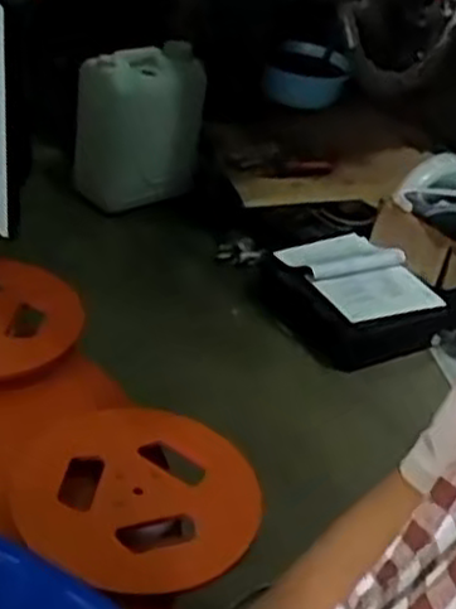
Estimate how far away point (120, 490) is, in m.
0.964
